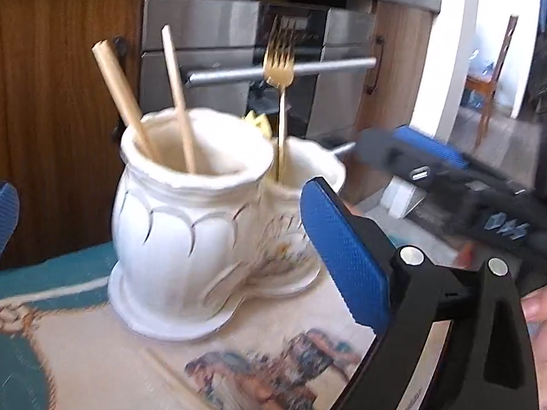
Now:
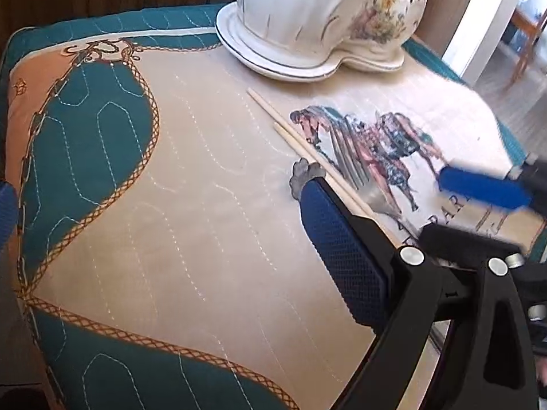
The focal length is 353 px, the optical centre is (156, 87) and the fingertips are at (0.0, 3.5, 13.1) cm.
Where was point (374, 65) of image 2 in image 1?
[281, 291]
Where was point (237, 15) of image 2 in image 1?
[126, 279]
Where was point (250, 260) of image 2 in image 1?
out of view
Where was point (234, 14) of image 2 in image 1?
[124, 277]
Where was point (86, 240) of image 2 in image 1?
out of view
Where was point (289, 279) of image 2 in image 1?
out of view
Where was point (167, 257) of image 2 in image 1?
out of view
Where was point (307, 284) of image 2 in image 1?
out of view
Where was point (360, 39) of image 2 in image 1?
[260, 277]
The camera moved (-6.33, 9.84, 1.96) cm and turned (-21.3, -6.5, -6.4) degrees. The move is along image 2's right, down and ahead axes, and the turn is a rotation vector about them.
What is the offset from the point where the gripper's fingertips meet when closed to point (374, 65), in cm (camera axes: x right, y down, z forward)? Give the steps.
Match in image 1: (281, 291)
Lens distortion: too large to triangulate
Depth ≈ 24.5 cm
Right of the camera ≈ 17.6 cm
Down from the camera ≈ -1.7 cm
Offset = (right, down, depth) - fingertips = (17.6, -1.7, 24.5) - (0.0, 3.5, 13.1) = (17.6, -5.2, 11.4) cm
Between the fingers? no
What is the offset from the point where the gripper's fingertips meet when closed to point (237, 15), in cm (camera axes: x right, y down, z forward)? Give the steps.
Match in image 1: (126, 279)
Lens distortion: too large to triangulate
Depth ≈ 25.6 cm
Right of the camera ≈ 6.1 cm
Down from the camera ≈ -5.4 cm
Offset = (right, down, depth) - fingertips = (6.1, -5.4, 25.6) - (0.0, 3.5, 13.1) = (6.1, -8.9, 12.5) cm
Between the fingers? no
